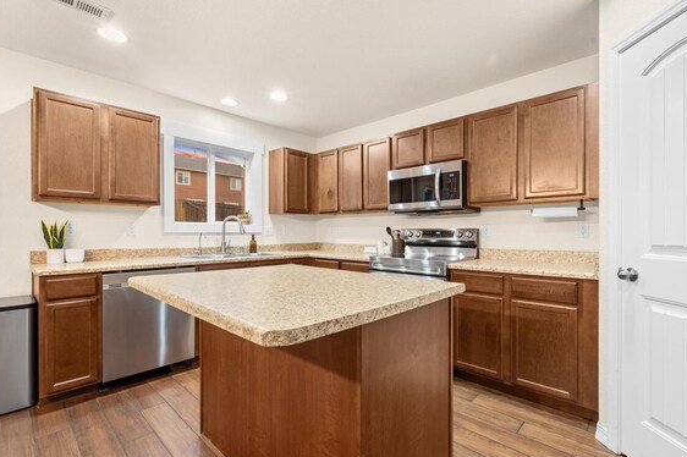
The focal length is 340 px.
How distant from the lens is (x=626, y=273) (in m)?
1.67

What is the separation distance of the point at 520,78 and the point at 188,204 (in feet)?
11.6

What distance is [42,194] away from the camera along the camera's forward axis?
2576mm

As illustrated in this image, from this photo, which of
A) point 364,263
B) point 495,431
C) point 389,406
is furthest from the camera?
point 364,263

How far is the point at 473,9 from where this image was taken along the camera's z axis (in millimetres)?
2059

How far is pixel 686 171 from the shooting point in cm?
141

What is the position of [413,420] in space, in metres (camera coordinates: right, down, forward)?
(0.26, 0.71, 1.21)

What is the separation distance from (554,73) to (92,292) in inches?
158

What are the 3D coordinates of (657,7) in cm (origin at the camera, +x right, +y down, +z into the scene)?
(150, -105, 154)

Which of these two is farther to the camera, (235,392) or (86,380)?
(86,380)

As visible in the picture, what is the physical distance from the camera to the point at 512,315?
91.9 inches

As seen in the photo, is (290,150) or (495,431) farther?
(290,150)

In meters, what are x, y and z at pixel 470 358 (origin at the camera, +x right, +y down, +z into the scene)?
(0.99, 1.01, 2.56)

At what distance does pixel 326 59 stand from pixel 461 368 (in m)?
2.70

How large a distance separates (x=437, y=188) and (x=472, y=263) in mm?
808

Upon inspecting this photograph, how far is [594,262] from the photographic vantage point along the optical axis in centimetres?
249

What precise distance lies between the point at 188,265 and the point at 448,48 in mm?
2740

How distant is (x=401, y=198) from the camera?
351 centimetres

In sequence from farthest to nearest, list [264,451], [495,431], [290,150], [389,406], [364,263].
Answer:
[290,150], [364,263], [495,431], [264,451], [389,406]

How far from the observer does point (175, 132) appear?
11.7ft

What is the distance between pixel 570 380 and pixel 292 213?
10.8ft

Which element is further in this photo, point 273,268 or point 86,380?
point 86,380

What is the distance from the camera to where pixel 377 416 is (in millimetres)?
1046
